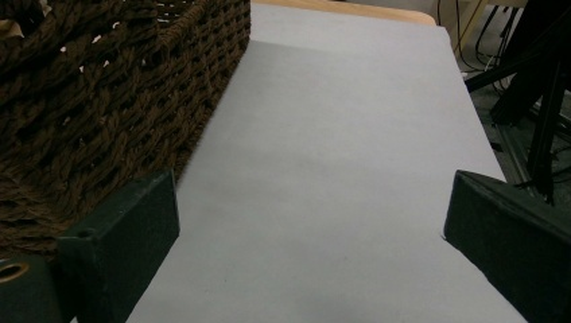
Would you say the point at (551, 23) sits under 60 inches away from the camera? Yes
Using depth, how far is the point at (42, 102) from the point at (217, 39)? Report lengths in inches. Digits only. 5.8
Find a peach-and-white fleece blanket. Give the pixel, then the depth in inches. Can't see any peach-and-white fleece blanket
